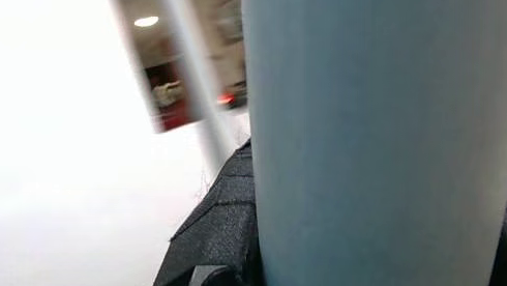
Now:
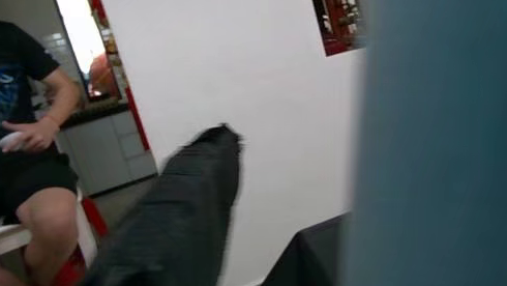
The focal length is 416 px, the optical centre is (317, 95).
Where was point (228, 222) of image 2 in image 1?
on the gripper
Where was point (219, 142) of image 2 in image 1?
on the gripper
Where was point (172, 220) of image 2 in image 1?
on the gripper
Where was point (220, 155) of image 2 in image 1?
on the gripper
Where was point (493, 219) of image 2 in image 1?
out of view
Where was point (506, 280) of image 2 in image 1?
out of view
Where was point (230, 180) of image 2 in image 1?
on the gripper
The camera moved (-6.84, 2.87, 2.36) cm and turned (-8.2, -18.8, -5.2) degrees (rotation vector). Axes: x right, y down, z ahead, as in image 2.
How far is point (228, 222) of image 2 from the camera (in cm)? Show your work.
Match in image 1: it moves with the camera, so can't triangulate
Estimated depth: about 8.7 cm
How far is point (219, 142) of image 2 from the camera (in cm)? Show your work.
Match in image 1: it moves with the camera, so can't triangulate
Estimated depth: about 9.1 cm
